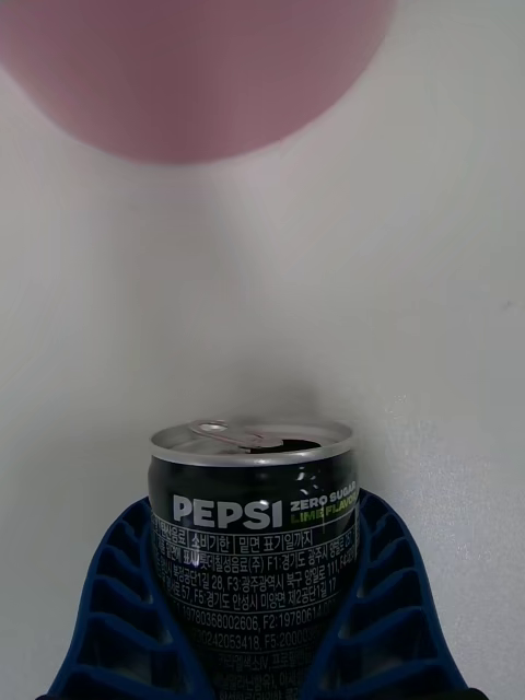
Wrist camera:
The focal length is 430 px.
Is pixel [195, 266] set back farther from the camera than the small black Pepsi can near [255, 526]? Yes
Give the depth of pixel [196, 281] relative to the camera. 15.1 centimeters
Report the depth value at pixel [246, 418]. 14.4 centimeters
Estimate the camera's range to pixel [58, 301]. 15.5 centimeters
